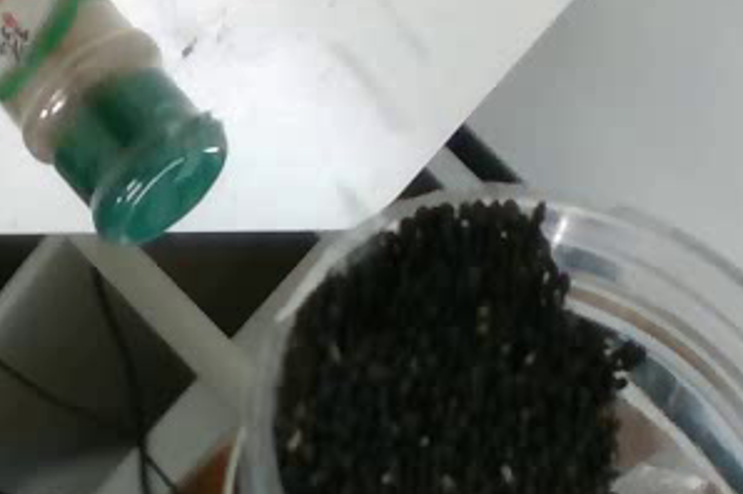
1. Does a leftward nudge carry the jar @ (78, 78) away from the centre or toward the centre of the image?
away from the centre
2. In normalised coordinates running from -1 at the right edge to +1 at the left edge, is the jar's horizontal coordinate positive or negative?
positive
